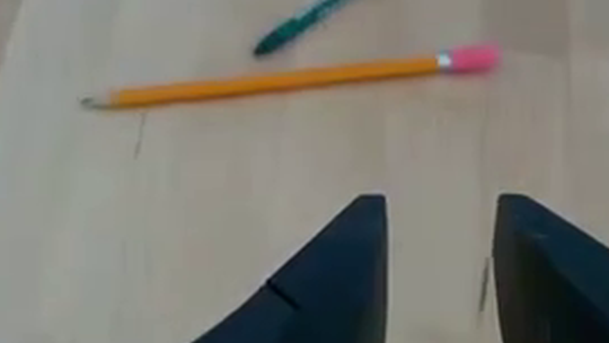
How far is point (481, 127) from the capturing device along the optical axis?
356mm

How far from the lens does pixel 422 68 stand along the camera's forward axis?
363mm

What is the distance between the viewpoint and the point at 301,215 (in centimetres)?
33.9

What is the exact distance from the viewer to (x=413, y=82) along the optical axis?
365mm

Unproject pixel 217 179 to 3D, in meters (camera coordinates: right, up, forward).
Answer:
(-0.039, -0.003, 0.346)

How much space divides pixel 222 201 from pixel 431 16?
5.77 inches

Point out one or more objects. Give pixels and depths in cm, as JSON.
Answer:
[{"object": "short green crayon", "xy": [325, 7], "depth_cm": 37.8}, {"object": "orange pencil", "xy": [289, 82], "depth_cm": 36.1}]

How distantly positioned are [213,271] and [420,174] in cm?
10.5

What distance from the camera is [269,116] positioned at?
35.8cm

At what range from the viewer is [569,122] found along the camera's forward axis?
0.356m

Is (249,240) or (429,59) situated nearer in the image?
(249,240)

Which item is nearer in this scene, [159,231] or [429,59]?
[159,231]

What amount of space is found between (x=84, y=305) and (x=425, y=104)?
0.180m

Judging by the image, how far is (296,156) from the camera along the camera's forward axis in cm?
35.0

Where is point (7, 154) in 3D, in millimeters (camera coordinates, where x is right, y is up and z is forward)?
(-135, 9, 350)

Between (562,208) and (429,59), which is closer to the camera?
(562,208)

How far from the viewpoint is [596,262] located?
0.258 ft

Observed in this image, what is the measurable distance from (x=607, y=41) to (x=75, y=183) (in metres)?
0.278
